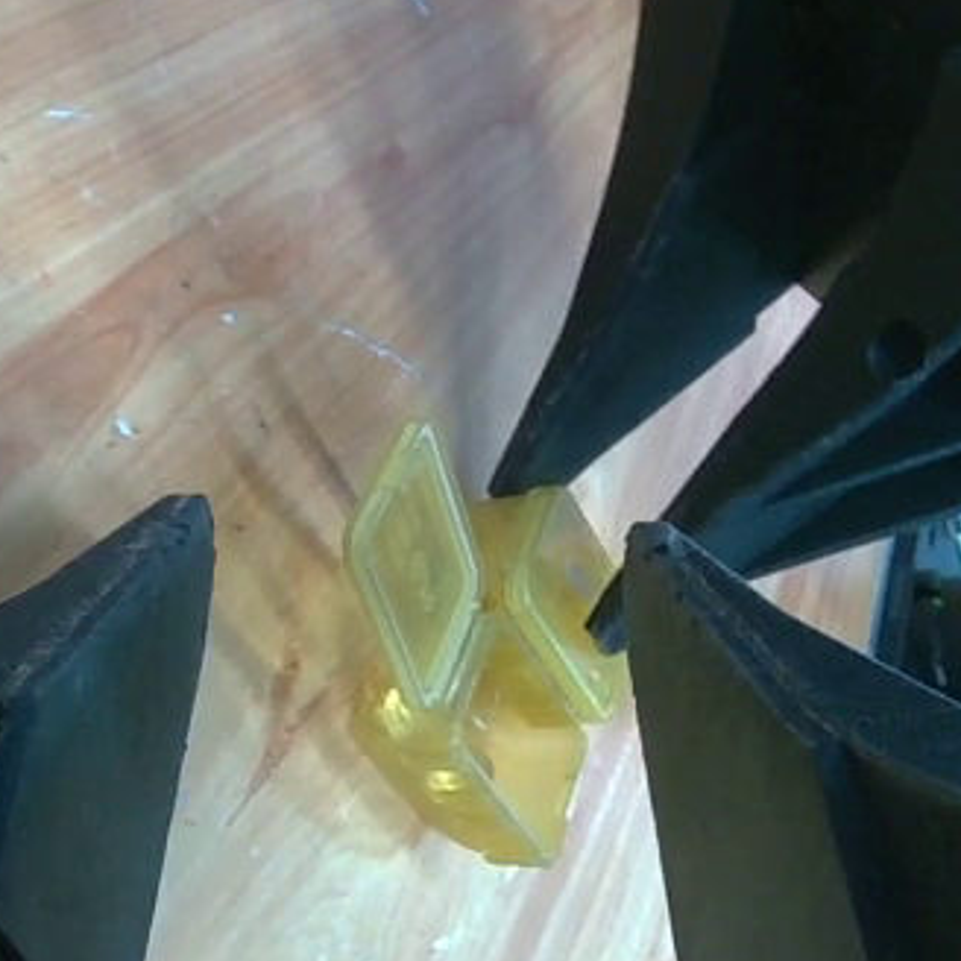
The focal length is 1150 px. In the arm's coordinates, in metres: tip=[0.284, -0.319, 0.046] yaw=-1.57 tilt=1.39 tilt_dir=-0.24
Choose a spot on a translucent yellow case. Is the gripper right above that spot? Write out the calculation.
Translucent yellow case: pixel (476, 593)
Going straight down, the gripper lands at: (212, 572)
Error right in the image: about 0.042 m
Error up in the image: about 0.003 m
Image right, in the arm's axes = (cos(yaw), sin(yaw)) = (cos(-1.57), sin(-1.57)) = (0.001, -1.000)
Image up, in the arm's axes = (-sin(yaw), cos(yaw)) = (1.000, 0.001)
Move = error right * image right + error up * image up = 0.042 * (0.001, -1.000) + 0.003 * (1.000, 0.001) = (0.003, -0.042) m
New position = tip + move = (0.284, -0.319) + (0.003, -0.042) = (0.287, -0.361) m
Distance to move = sqrt(0.003^2 + (-0.042)^2) = 0.042 m
Lined up (within 0.02 m)? 0.042 >= 0.02, so no
